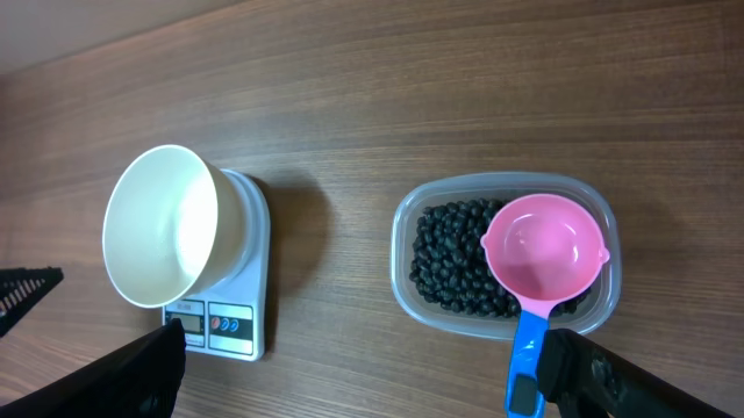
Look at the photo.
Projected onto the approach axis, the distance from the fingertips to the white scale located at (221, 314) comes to 27.1 cm.
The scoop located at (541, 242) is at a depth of 27.8 cm.
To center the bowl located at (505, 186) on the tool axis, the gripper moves 10.3 cm to the right and 3.3 cm down.
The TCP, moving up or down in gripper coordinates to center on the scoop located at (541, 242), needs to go 6.7 cm down.
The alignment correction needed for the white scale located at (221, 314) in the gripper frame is 17.2 cm to the left and 22.0 cm down.
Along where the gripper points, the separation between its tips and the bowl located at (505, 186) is 19.7 cm.
